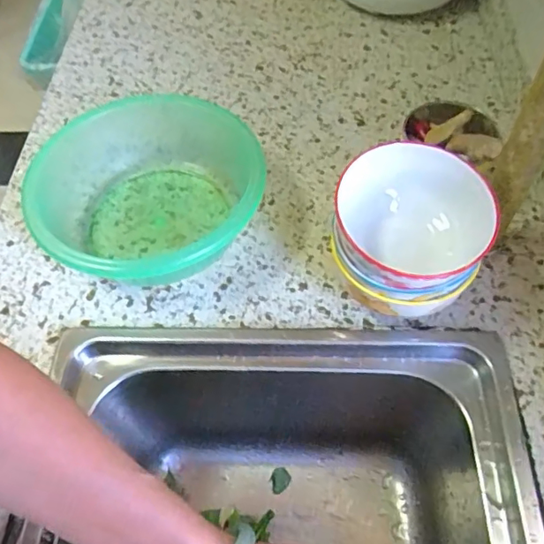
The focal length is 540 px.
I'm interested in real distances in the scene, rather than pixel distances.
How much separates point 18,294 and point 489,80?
0.610 m

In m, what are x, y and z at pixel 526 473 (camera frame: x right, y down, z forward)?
(0.197, 0.156, 0.417)

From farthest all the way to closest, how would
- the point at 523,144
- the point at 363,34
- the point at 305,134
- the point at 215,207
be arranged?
the point at 363,34, the point at 305,134, the point at 215,207, the point at 523,144

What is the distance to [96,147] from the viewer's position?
2.051 feet

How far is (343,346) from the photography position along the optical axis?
484 millimetres

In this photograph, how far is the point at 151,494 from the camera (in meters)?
0.324

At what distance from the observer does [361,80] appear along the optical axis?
68.7 cm

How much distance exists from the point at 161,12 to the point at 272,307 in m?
0.529

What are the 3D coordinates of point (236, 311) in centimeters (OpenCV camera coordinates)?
(-3.4, 3.7, 51.1)

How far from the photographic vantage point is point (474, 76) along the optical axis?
69.4cm

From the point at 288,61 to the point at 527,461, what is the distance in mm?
555

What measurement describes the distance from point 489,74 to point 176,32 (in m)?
0.433

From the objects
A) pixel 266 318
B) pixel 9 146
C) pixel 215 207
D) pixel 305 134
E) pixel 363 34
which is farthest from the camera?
pixel 9 146

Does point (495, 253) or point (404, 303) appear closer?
point (404, 303)

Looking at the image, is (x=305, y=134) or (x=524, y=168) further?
(x=305, y=134)

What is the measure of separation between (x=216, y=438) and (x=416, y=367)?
262 millimetres

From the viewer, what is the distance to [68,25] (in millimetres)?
808

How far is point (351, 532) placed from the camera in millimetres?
592

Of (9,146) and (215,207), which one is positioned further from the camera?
(9,146)

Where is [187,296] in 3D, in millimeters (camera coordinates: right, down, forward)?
(-81, 23, 518)

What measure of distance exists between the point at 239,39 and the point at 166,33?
109 millimetres

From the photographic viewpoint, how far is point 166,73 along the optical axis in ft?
2.347

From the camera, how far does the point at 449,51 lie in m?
0.720
